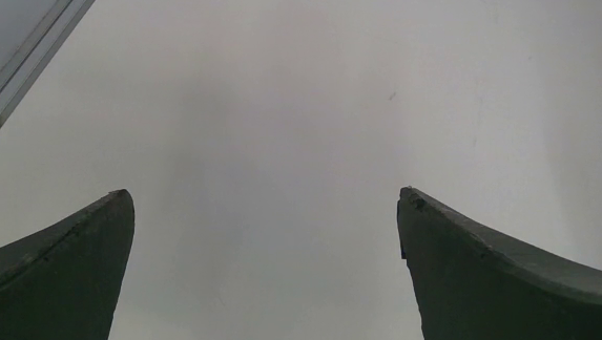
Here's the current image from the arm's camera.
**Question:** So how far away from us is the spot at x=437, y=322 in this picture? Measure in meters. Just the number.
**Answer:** 0.121

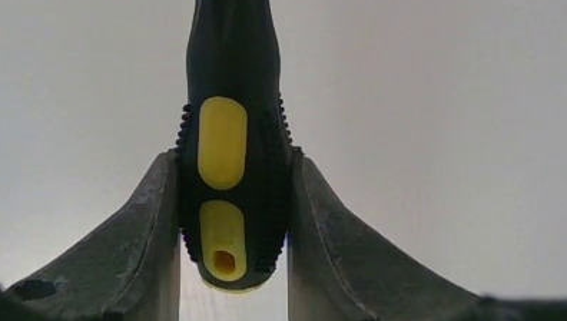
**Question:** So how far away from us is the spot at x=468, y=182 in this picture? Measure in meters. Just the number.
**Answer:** 0.329

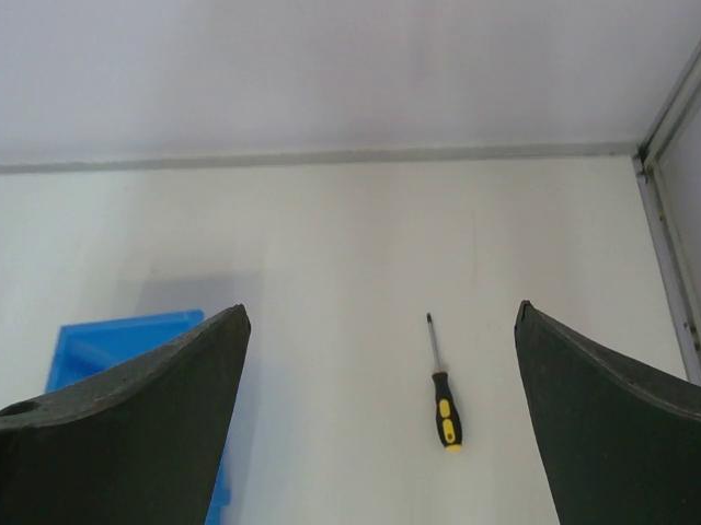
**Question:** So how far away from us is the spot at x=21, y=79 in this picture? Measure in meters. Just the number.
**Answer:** 0.648

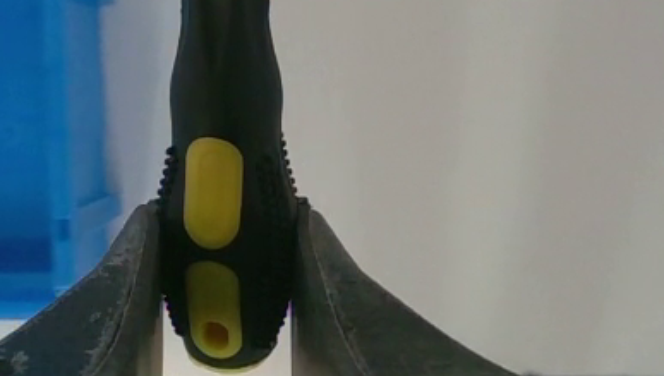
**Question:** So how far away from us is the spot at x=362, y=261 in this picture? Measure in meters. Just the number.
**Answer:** 0.488

